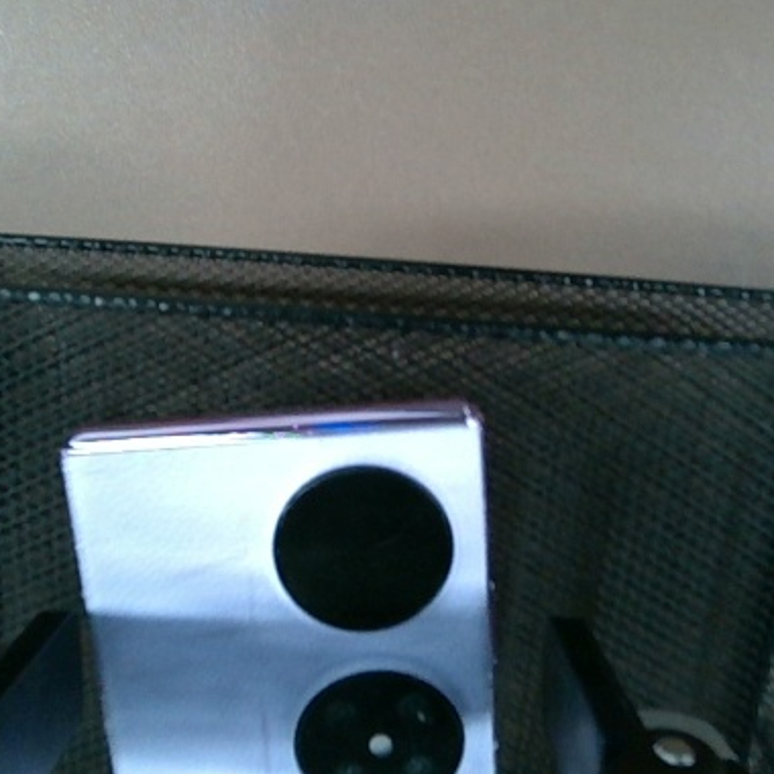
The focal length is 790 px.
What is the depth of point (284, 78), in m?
0.202
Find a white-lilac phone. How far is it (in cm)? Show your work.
Position in the image: (284, 642)
Endpoints: (92, 643), (490, 611)
Span in pixels = sqrt((490 - 92)^2 + (643 - 611)^2) = 399 px
Physical span: about 7.2 cm
Depth = focal length * physical span / span in pixels = 790 * 7.2 / 399 = 14.3 cm
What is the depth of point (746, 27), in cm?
19.7
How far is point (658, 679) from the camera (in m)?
0.241
